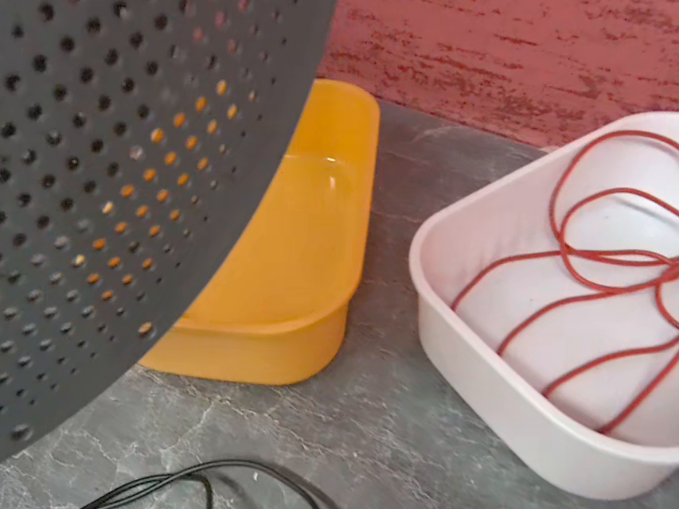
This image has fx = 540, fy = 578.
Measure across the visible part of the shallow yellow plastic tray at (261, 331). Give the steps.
Actual span ≈ 18.4 cm
Edge pixels: (225, 379), (377, 134)
Apparent span = √((377 - 225)² + (379 - 134)²) = 288 px
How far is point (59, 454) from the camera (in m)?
0.305
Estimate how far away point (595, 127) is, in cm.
44.1
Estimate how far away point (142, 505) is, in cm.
28.1
